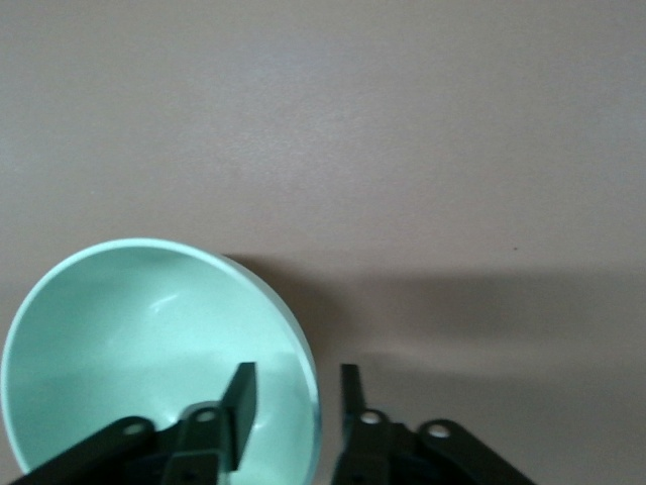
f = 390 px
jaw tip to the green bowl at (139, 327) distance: 9.1 cm
